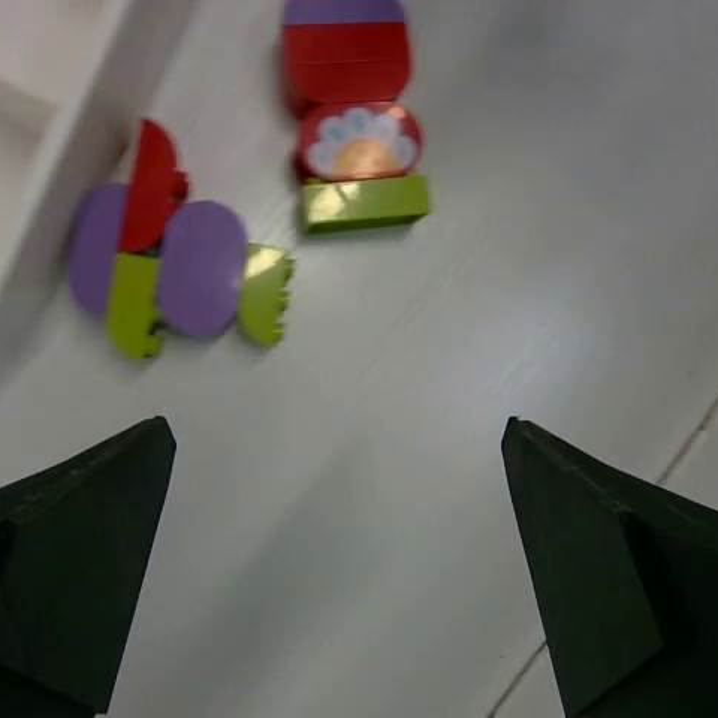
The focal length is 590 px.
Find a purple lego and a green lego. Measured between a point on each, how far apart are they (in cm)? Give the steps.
Purple lego: at (204, 238), depth ≈ 27.3 cm
Green lego: at (394, 201), depth ≈ 29.1 cm
Difference across the image ≈ 9.2 cm
Depth difference = 29.1 − 27.3 = 1.8 cm
Distance = √(difference across the image² + depth difference²) = √(9.2² + 1.8²) = 9.4 cm
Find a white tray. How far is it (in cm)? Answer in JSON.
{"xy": [12, 100], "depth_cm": 25.3}
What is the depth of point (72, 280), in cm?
26.2
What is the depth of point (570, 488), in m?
0.103
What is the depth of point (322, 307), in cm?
31.5
